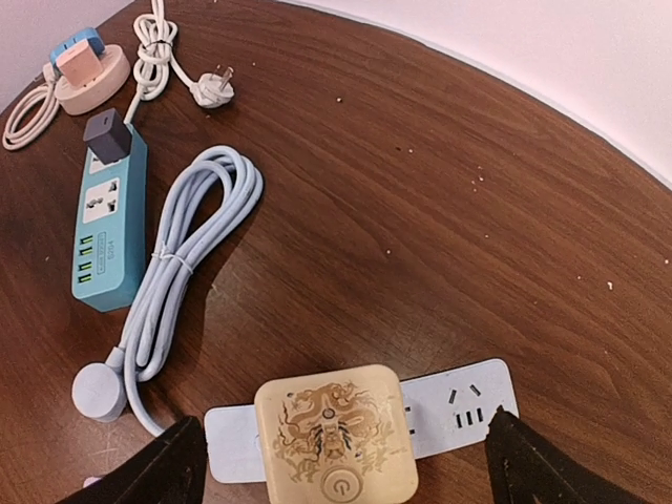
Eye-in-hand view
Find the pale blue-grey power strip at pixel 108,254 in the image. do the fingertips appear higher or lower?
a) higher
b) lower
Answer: b
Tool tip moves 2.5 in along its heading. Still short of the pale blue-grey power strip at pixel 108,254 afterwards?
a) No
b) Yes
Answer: b
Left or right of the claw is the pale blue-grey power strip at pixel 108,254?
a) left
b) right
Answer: a
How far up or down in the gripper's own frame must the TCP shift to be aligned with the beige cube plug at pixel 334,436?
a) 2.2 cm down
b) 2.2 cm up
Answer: a
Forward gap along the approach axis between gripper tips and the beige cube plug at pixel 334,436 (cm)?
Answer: 1.8 cm
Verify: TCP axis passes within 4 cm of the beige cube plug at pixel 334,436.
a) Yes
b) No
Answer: a
